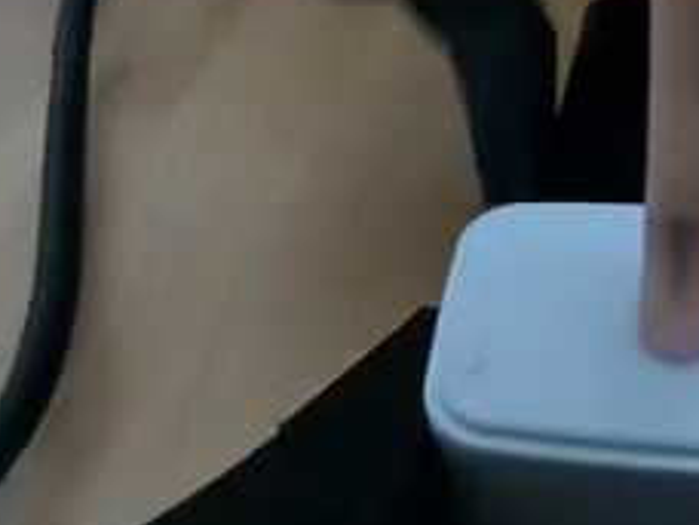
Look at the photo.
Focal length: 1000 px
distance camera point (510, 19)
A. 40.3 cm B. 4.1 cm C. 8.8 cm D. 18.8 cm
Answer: D
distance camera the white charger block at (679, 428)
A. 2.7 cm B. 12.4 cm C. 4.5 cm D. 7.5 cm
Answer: D
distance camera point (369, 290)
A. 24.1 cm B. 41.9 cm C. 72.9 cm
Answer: A
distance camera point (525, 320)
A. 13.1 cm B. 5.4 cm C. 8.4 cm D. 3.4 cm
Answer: C
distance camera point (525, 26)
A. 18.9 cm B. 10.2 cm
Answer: A
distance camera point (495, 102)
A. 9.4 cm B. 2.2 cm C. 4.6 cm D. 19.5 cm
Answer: D
